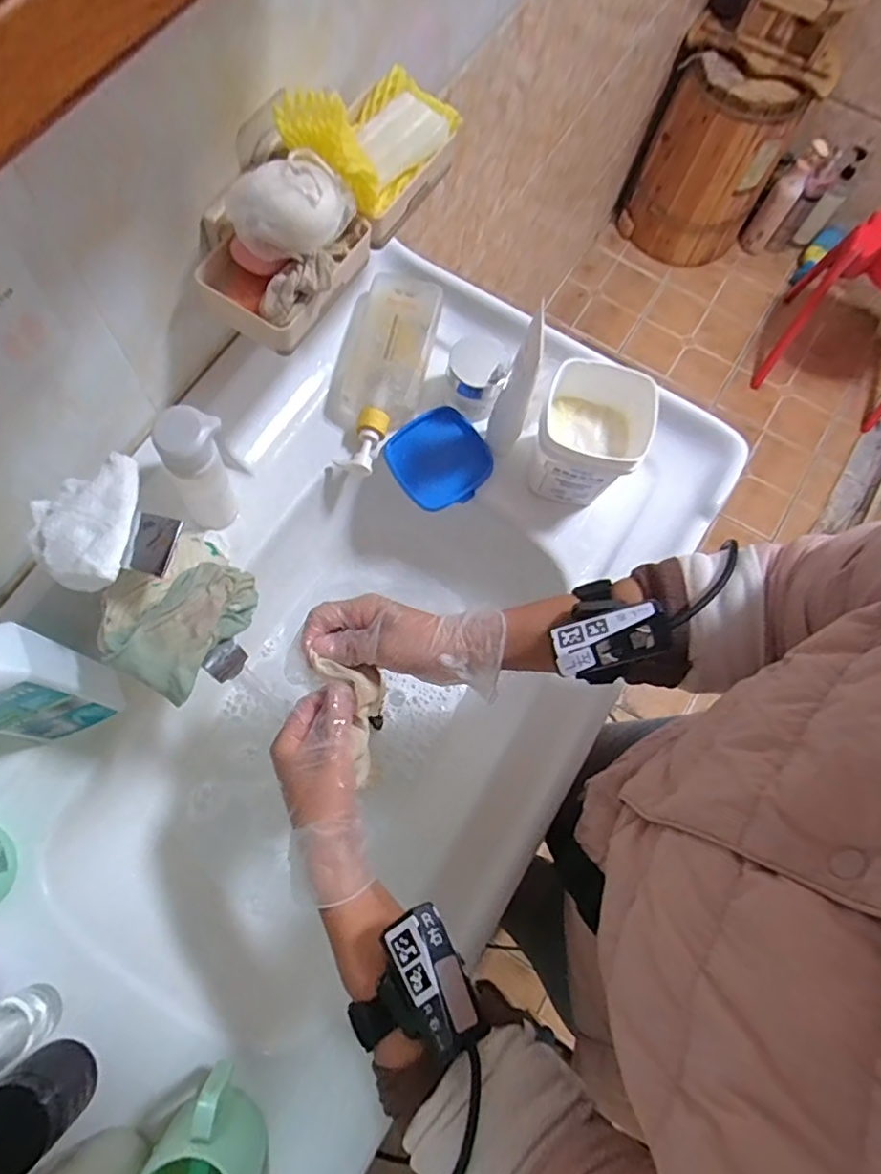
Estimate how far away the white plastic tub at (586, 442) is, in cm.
53.6
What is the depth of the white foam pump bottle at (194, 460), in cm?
49.0
